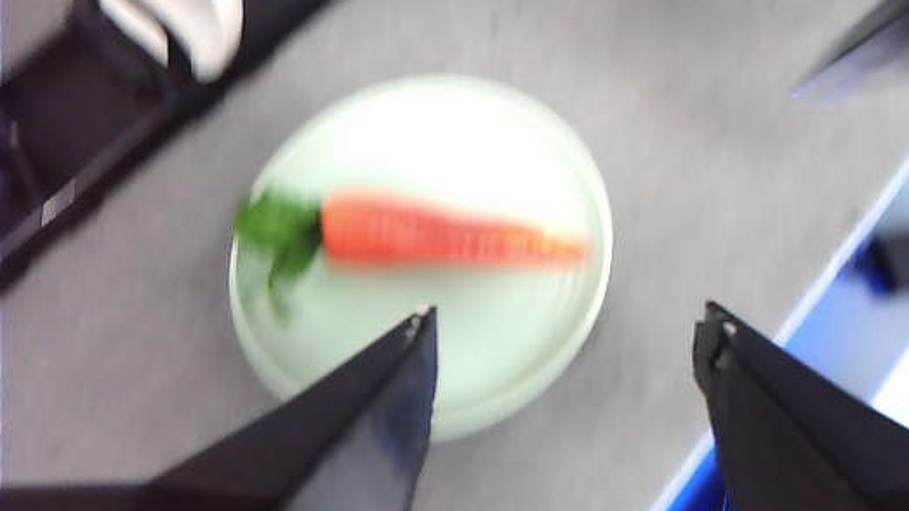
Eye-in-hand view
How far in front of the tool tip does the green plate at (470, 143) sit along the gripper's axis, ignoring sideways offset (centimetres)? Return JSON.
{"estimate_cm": 33.8}
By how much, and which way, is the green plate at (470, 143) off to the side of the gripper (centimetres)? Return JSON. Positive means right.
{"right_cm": -6.0}
